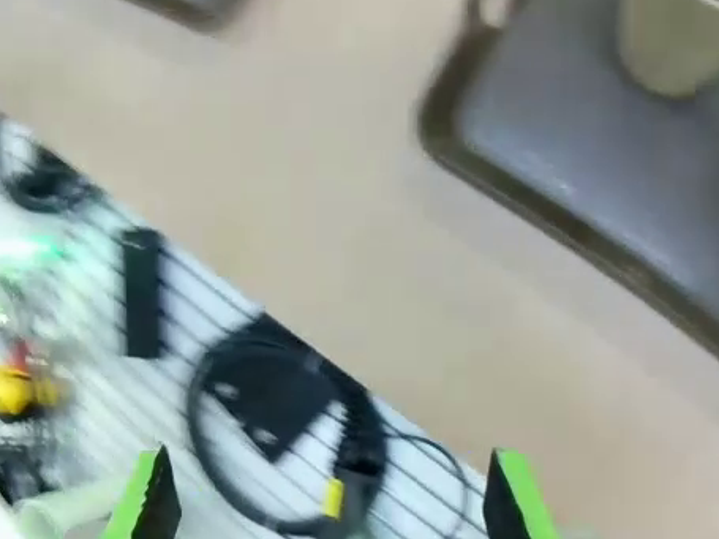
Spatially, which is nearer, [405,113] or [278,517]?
[405,113]

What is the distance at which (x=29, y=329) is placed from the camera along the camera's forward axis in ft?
2.244

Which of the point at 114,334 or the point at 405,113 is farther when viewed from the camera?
the point at 114,334

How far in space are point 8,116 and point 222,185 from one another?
296 millimetres

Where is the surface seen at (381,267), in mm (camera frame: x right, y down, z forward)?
(16, -1, 405)

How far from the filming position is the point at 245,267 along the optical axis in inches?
17.22

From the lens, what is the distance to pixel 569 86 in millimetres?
362

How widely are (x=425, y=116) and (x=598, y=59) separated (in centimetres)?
12.9

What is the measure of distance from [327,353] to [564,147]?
222 mm

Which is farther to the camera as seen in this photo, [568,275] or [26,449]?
[26,449]

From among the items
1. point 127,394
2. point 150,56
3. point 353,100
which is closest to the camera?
point 353,100

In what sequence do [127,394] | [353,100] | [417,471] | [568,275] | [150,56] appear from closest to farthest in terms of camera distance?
[568,275] < [353,100] < [150,56] < [417,471] < [127,394]

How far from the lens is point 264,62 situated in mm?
430

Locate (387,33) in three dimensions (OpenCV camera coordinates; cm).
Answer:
(2.3, -17.5, 40.1)

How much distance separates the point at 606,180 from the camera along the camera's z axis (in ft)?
1.169

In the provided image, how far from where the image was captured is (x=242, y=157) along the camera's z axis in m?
0.437

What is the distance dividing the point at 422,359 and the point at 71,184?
20.09 inches

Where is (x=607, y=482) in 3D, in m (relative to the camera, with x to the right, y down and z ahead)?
(0.174, 0.144, 0.353)

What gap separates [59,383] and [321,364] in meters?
0.397

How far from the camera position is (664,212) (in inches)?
13.54

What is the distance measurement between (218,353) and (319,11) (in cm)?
36.2

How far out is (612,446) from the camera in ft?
1.159

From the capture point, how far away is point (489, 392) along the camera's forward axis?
38.1cm
